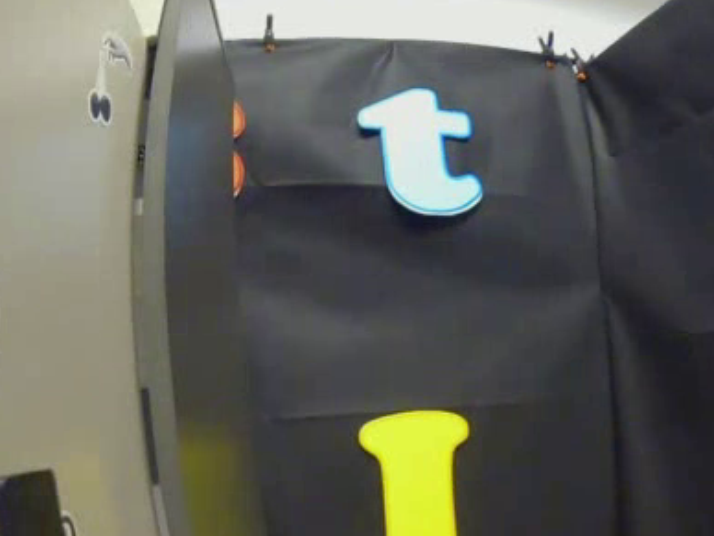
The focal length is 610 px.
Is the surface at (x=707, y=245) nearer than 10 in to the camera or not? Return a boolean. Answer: false
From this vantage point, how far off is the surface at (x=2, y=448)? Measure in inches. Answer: roughly 6.7 in
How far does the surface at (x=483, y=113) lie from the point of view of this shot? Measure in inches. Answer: roughly 40.8 in
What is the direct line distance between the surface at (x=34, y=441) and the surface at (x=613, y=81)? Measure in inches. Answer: roughly 42.7 in
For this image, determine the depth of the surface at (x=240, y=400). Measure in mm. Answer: roughly 567 mm
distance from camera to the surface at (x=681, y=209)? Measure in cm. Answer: roughly 78.4 cm
